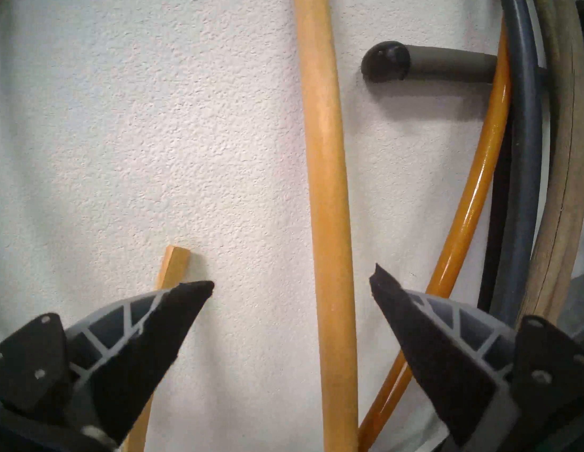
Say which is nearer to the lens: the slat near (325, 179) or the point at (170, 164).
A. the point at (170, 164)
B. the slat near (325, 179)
B.

